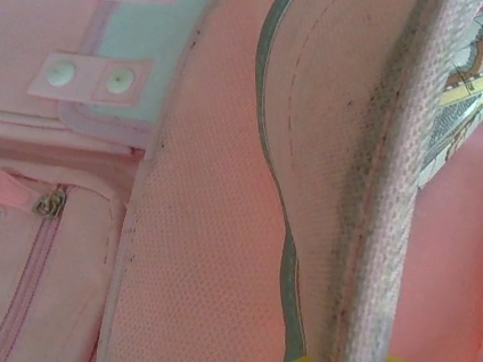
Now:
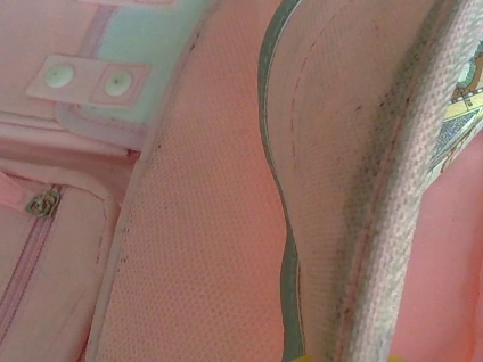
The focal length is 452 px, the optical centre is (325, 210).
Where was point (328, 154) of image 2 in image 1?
moved
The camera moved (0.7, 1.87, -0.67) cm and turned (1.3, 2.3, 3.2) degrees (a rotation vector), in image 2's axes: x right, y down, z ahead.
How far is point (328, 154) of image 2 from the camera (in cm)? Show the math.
Same point in image 1: it moved, so can't triangulate
Depth ≈ 8.3 cm
